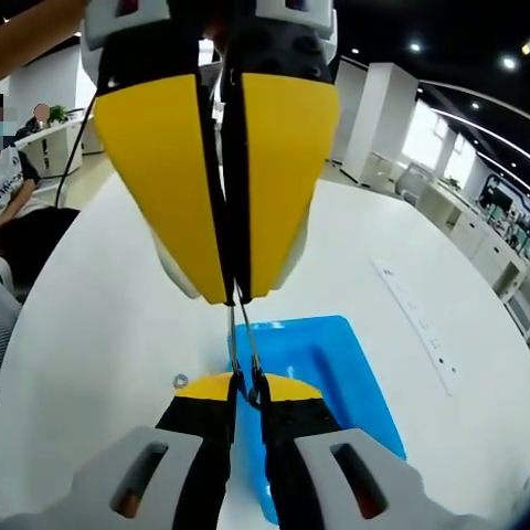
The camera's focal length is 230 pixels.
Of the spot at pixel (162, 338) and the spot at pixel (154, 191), the spot at pixel (162, 338) is lower.
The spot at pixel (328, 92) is 223 millimetres above the table.
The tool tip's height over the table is 90 millimetres.
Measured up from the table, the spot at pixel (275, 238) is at 192 millimetres.
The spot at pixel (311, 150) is 210 millimetres above the table.
